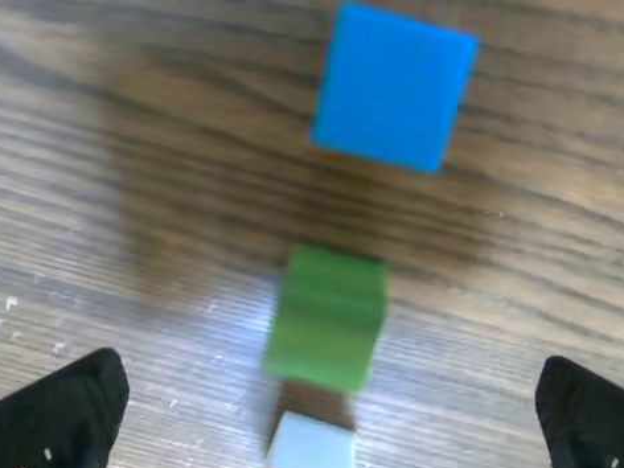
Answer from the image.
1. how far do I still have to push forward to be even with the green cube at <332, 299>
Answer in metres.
0.009 m.
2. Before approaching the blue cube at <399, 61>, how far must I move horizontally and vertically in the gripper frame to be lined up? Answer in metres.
0.013 m to the right, 0.066 m up.
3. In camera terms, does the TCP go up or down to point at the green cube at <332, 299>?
Up.
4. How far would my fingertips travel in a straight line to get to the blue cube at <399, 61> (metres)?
0.068 m.
